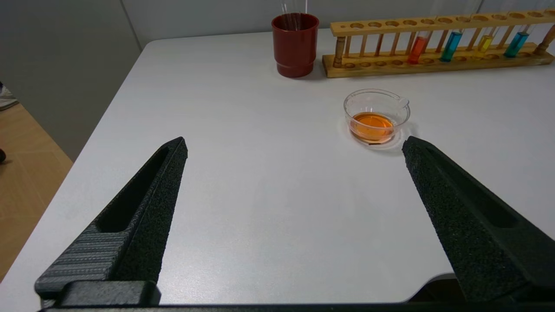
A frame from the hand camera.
What depth does the camera see the spot at pixel x=99, y=180 at? (Unit: millimetres) Digits only.
372
Give the depth of the spot at pixel x=381, y=155 relative to the camera. (Unit: millimetres) Digits only.
373
Find the distance between the spot at pixel x=188, y=166 and the camera. (Unit: millimetres) Digits only.
379
How much distance separates the camera from the spot at pixel x=18, y=260? (Unit: millimetres) Digits only.
299
